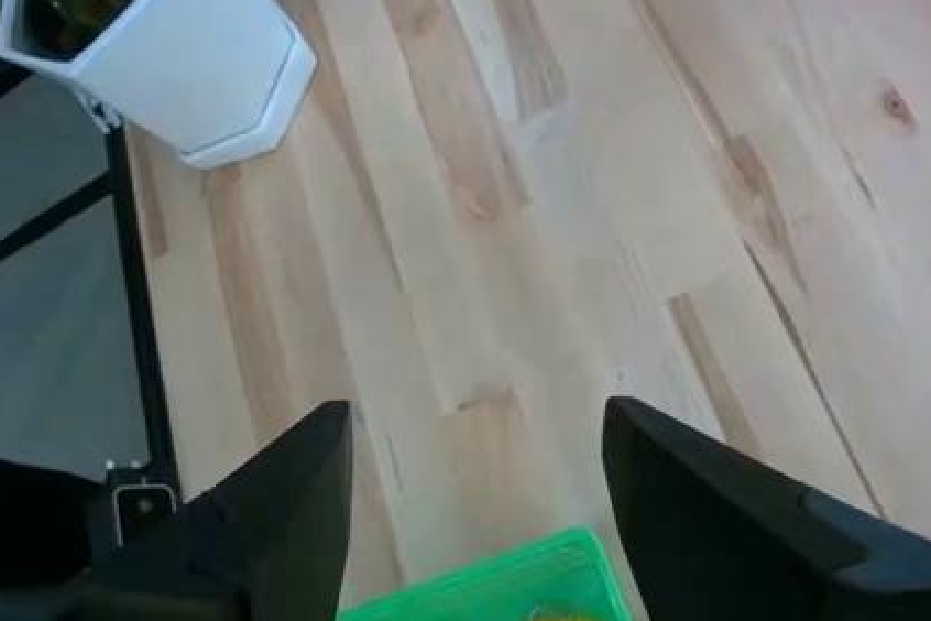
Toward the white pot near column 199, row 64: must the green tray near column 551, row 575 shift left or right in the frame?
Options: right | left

left

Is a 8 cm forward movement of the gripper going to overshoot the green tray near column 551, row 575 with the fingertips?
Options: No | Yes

No

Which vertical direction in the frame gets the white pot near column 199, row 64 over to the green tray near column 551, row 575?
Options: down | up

down

